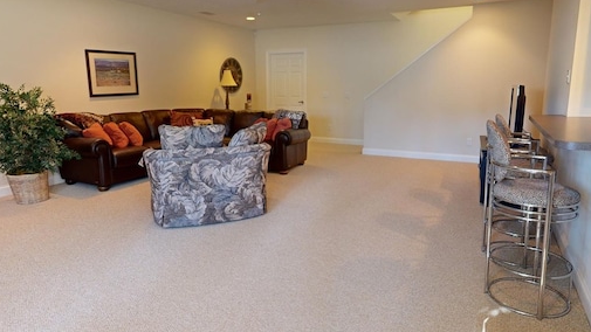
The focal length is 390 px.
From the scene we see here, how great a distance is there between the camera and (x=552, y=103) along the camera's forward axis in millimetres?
4015

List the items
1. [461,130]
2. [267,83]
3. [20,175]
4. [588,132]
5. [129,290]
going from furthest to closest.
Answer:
[267,83] → [461,130] → [20,175] → [129,290] → [588,132]

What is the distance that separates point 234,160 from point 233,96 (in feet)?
16.4

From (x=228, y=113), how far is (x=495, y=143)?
4.93m

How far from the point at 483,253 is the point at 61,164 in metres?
4.48

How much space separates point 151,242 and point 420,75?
16.5 feet

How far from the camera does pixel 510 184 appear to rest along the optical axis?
7.70 ft

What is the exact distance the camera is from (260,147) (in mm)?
3766

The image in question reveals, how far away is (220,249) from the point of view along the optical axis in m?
3.14

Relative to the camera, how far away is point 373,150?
7053 mm

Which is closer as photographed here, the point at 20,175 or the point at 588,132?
the point at 588,132

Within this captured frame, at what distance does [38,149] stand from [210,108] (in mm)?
3725

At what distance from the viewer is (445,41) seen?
6.13 meters

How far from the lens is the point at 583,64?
3070mm

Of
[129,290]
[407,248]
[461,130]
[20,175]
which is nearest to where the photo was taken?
[129,290]

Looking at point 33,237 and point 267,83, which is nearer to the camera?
point 33,237

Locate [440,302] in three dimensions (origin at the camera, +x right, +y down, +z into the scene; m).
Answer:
(0.88, 0.82, 2.36)

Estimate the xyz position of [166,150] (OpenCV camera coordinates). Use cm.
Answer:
(-116, -15, 358)

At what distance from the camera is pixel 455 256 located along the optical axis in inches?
116

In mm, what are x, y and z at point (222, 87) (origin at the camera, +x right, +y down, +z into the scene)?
(-1484, -1628, 8005)

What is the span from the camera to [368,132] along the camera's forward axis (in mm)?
7054

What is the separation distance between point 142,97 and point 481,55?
5.38 metres

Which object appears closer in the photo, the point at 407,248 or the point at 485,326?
the point at 485,326
